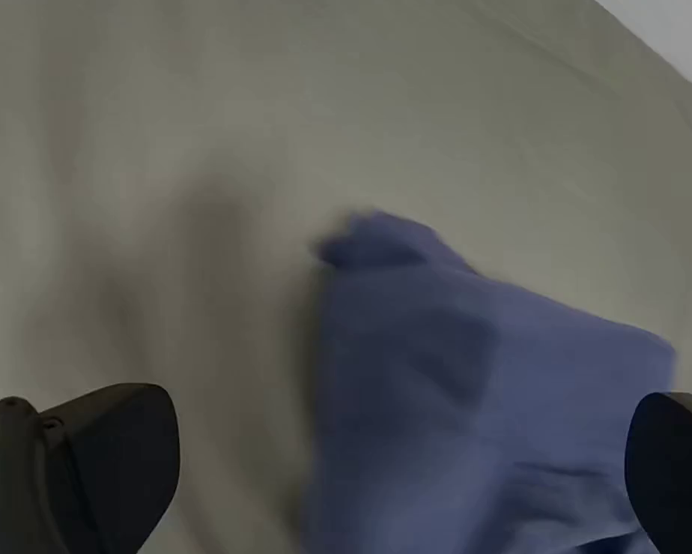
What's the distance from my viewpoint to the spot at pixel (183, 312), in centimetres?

18.1 cm

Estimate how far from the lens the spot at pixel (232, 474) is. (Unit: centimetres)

16.5 cm

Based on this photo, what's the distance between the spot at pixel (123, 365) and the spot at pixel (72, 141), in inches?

4.4 in

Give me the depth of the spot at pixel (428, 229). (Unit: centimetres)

23.6 cm

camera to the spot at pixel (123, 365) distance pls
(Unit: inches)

6.4 in

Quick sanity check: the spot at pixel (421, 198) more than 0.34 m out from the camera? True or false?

false

